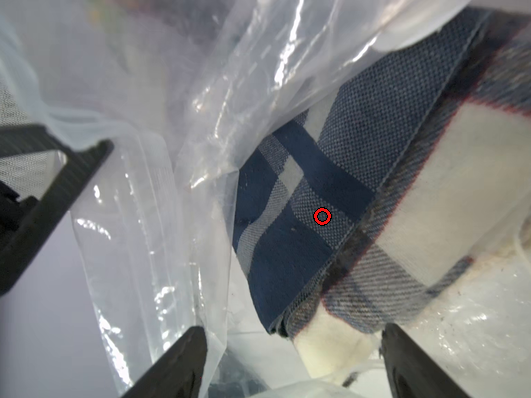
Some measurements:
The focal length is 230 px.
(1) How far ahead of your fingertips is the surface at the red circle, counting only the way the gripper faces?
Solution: It's 76 millimetres.
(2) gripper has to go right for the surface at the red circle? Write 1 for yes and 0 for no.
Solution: 1
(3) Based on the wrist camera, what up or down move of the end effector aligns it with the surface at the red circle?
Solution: I'd say 11 millimetres up.
